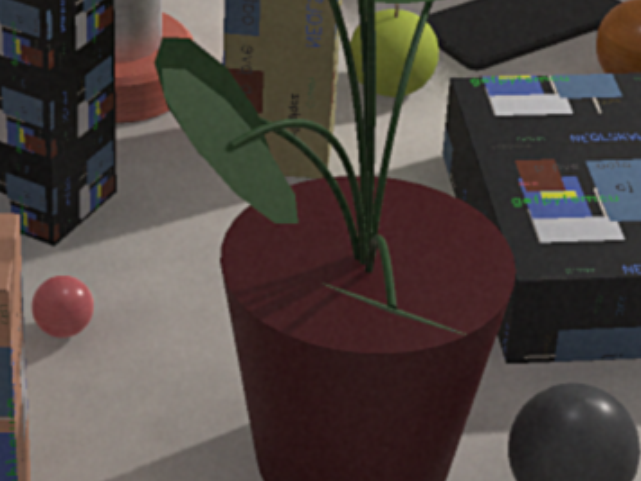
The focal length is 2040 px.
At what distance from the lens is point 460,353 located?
961 millimetres

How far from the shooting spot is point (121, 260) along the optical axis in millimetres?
1202

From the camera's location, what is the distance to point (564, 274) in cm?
111.3

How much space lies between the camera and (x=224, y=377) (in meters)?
1.121

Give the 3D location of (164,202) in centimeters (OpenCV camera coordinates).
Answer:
(-9.5, -2.3, 125.1)

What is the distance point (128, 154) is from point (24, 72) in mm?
158

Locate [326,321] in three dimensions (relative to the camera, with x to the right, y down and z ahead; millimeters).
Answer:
(3, 38, 956)

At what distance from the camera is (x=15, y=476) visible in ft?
3.172

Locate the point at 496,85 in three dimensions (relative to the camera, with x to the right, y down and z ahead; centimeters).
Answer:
(10.9, -9.6, 126.8)

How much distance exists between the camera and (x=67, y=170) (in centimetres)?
119.2

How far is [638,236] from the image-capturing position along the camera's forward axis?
1145 millimetres

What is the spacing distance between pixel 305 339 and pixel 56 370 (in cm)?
22.3

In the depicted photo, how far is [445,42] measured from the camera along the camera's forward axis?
1.407 meters

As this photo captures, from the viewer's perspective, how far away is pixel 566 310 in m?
1.123
